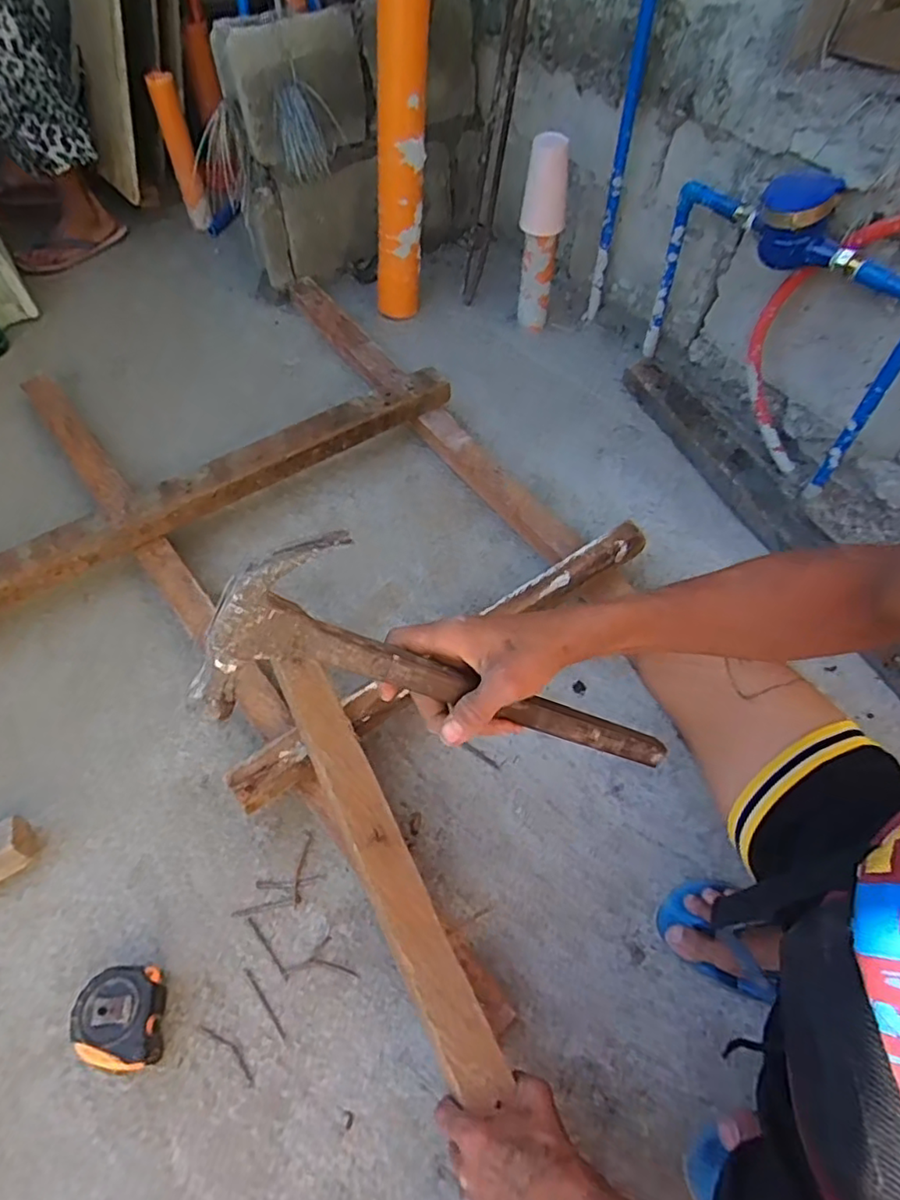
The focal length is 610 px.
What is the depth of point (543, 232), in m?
1.06
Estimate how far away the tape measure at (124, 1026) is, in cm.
59.8
